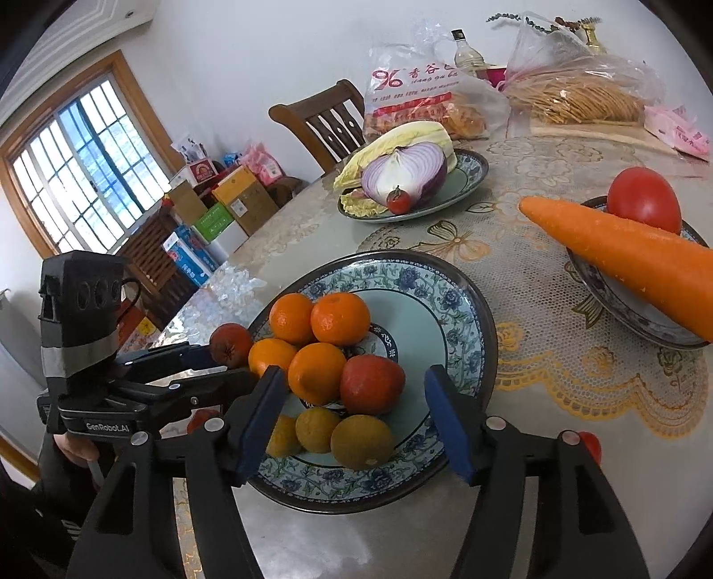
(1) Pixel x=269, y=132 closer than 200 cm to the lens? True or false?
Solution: True.
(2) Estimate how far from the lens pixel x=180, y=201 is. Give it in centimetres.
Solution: Around 134.3 cm.
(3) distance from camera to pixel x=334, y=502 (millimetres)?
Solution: Around 95 mm.
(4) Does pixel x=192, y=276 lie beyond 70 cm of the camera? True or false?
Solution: True.
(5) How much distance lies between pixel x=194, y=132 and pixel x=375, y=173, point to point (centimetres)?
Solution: Around 212.2 cm.
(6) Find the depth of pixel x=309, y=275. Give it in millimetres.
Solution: Around 220 mm.
